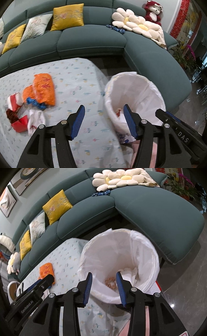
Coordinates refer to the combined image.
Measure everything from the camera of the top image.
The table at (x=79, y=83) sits 308 millimeters from the camera.
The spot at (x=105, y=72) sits 986 millimeters from the camera.
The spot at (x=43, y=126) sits 63 millimeters from the camera.
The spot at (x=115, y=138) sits 209 millimeters from the camera.
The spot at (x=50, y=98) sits 228 millimeters from the camera.
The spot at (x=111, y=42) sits 738 millimeters from the camera.
